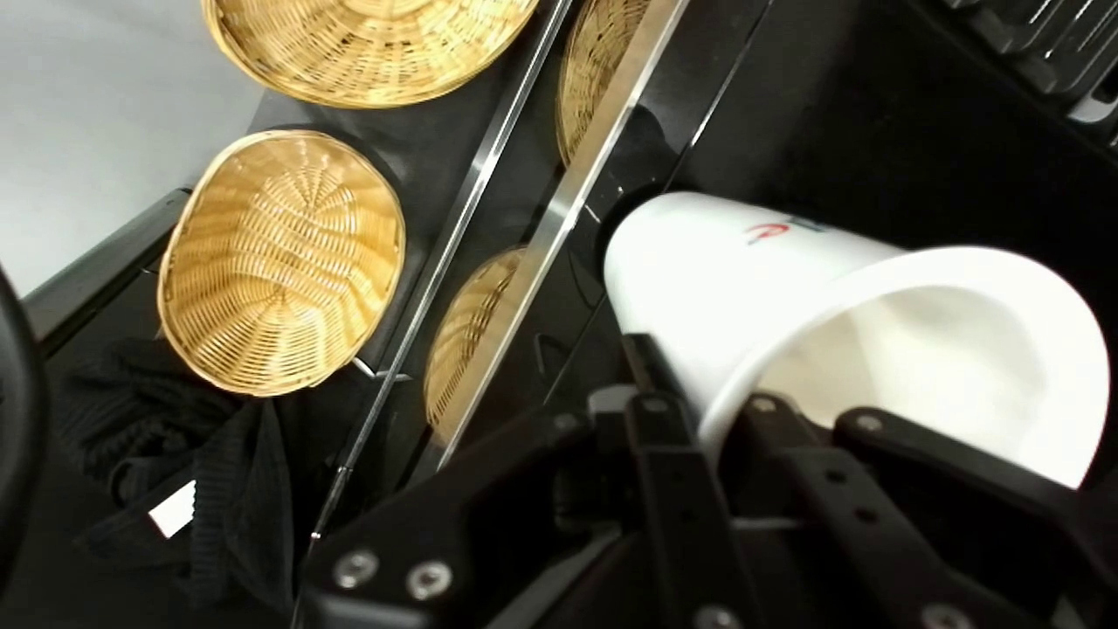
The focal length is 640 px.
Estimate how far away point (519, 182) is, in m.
0.500
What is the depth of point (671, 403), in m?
0.127
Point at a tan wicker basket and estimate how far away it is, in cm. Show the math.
Location: (472, 308)
Edge pixels: (430, 423), (493, 258)
Size in the image = sqrt((493 - 430)**2 + (423 - 258)**2) = 177 px
Actual size ~ 15.3 cm
Depth = focal length * actual size / size in the image = 640 * 15.3 / 177 = 55.3 cm
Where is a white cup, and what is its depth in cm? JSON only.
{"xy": [813, 302], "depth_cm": 12.6}
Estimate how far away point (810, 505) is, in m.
0.093
